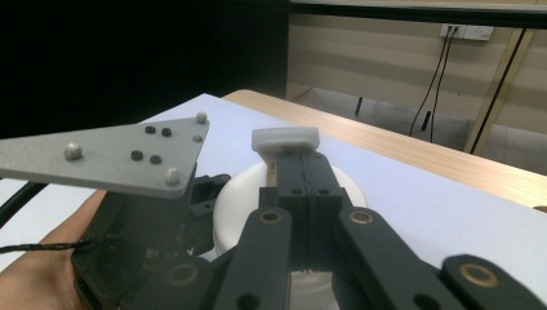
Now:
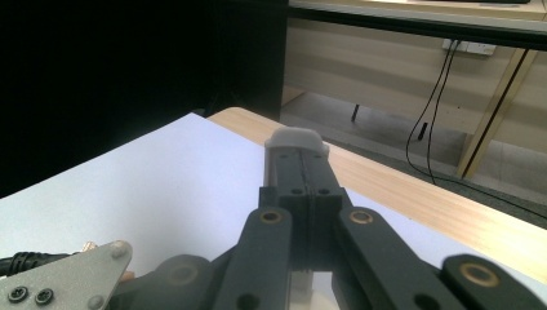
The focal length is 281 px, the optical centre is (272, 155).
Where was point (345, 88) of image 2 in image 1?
[347, 81]
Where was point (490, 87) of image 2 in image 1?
[489, 72]
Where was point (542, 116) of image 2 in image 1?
[542, 98]
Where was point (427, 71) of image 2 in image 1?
[426, 60]
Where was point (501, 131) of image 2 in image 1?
[502, 114]
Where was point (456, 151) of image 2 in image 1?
[460, 139]
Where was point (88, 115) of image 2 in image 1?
[105, 110]
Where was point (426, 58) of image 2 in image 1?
[425, 47]
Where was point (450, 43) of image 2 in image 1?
[448, 31]
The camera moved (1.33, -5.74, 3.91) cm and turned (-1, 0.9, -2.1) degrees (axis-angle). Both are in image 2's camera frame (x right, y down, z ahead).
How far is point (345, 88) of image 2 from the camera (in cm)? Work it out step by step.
Match in image 1: (347, 81)
Lens distortion: small
Without the rotation = (347, 81) rotated by (1, -0.9, 2.1) degrees = (345, 79)
Disparity in y = 79 - 88 = -9 px, too small to triangulate
Estimated depth ≈ 147.3 cm
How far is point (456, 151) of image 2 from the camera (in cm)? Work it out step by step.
Match in image 1: (460, 139)
Lens distortion: small
Without the rotation = (460, 139) rotated by (1, -0.9, 2.1) degrees = (454, 141)
Disparity in y = 141 - 151 = -10 px
Pixels from centre = 141 - 155 = -14 px
Depth = (focal length · move down - pixels from centre · move ahead) / disparity = (281 · (-5.74) - (-14) · 3.91) / (-10) = (-1612.94 - (-54.74)) / (-10) = -1558.2 / (-10) = 155.8 cm
